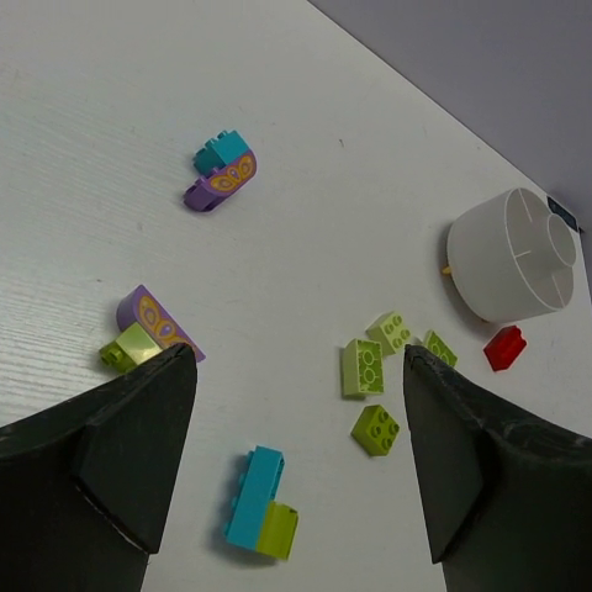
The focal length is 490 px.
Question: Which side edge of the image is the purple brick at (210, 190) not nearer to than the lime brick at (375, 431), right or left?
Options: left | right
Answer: right

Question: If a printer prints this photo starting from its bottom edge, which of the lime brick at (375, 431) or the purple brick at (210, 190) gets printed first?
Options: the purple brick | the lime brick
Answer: the lime brick

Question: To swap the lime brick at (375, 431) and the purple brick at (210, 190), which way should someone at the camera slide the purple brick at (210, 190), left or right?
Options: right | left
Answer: right

